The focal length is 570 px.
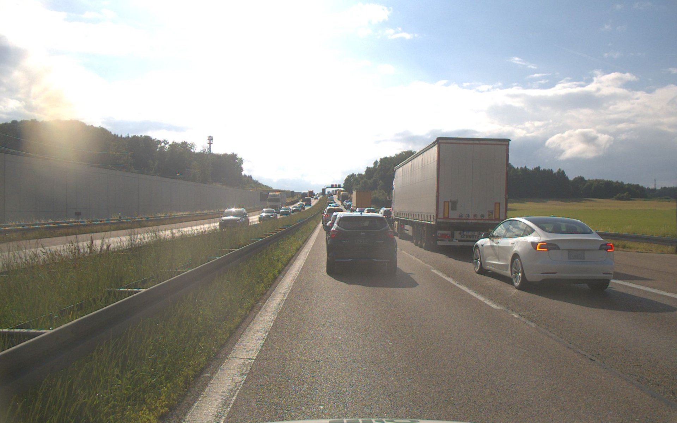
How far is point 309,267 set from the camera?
50.5 feet

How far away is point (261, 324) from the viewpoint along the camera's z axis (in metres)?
7.77

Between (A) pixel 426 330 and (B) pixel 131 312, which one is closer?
(B) pixel 131 312

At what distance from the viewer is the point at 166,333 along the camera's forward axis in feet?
18.3

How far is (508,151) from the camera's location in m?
20.3

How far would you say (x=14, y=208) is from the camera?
4443 cm

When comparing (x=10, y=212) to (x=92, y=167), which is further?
(x=92, y=167)

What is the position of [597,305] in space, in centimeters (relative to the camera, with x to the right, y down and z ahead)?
(427, 156, 959)

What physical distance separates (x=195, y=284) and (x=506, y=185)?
49.3 ft

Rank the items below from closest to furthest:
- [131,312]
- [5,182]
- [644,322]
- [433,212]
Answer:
[131,312]
[644,322]
[433,212]
[5,182]

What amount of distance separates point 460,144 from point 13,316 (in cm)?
1757

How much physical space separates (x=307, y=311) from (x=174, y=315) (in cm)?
313

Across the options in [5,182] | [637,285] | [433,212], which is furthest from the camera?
[5,182]

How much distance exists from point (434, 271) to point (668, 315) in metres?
6.60

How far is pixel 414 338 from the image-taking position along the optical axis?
6.98 m

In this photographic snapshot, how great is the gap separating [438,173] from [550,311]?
11.4 meters

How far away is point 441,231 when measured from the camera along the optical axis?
2041cm

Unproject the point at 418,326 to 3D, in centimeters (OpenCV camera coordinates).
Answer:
(99, 151, 763)

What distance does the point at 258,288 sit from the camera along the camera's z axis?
35.5 feet

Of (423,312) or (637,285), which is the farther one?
(637,285)

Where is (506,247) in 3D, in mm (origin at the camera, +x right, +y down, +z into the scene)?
(3559, 822, 12474)

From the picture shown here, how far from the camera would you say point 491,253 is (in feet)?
44.6

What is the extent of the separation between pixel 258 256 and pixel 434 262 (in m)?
6.45
